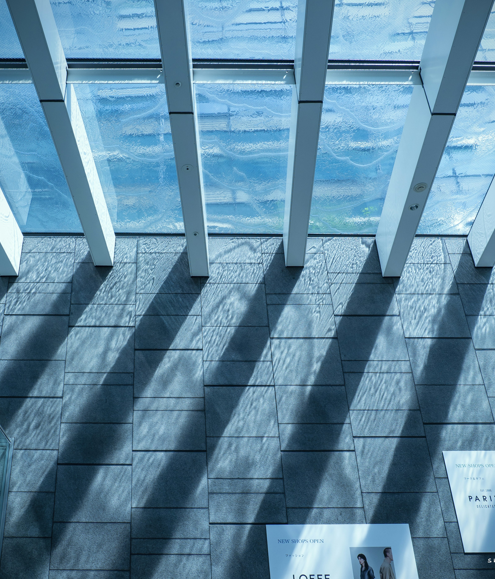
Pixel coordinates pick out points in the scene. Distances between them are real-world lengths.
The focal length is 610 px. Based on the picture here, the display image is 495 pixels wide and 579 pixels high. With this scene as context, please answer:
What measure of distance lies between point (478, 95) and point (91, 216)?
178 inches

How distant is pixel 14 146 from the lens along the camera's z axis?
7004mm

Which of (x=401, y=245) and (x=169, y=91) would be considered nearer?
(x=169, y=91)

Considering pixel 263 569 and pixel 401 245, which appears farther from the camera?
pixel 401 245

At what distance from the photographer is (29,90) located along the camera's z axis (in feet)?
20.6

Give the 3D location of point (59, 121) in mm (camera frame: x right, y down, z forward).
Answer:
(-1870, -1668, 6187)

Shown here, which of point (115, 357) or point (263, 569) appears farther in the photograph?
point (115, 357)

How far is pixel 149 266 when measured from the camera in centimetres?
821

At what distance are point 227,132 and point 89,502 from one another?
4275 millimetres

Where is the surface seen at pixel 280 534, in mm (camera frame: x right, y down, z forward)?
(337, 2533, 6223)

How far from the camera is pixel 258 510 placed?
20.9 ft

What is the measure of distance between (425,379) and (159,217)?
155 inches

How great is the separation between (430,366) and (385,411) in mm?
871

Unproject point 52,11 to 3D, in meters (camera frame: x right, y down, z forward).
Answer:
(-1.75, -2.50, 5.63)

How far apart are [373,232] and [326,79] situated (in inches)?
112

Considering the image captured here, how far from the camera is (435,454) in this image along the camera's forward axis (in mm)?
6762

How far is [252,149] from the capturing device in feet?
23.2

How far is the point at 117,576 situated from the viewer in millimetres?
6033

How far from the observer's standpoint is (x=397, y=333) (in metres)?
7.64

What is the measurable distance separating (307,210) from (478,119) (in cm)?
213

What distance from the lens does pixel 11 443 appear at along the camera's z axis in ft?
22.2
